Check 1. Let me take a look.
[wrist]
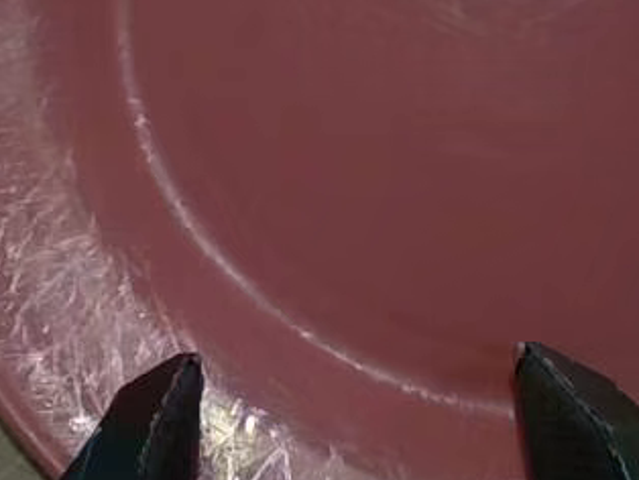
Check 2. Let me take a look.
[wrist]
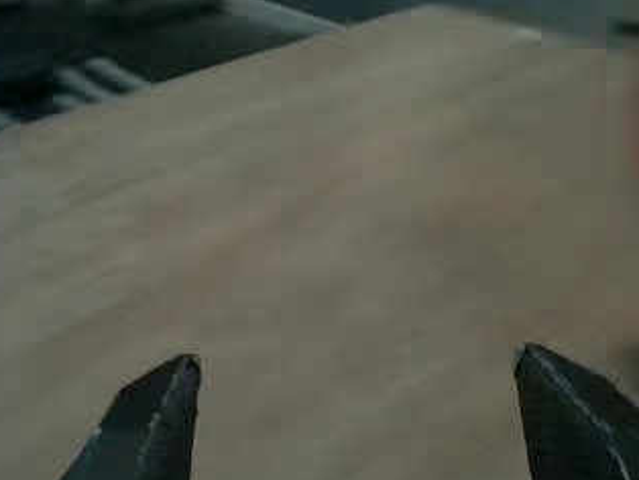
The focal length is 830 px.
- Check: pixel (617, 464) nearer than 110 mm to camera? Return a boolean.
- True
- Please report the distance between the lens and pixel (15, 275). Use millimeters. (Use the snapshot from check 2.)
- Approx. 423 mm
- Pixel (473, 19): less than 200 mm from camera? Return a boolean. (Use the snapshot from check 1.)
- True
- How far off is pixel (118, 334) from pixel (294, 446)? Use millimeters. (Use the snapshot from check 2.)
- Approx. 113 mm
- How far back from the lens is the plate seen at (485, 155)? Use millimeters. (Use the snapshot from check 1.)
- Approx. 120 mm
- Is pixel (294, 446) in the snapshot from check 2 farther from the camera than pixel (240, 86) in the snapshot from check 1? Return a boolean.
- True
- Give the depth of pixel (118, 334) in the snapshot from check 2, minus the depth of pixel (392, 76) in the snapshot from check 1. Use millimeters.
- 258 mm
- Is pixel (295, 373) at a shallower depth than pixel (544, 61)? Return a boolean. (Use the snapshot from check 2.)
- True
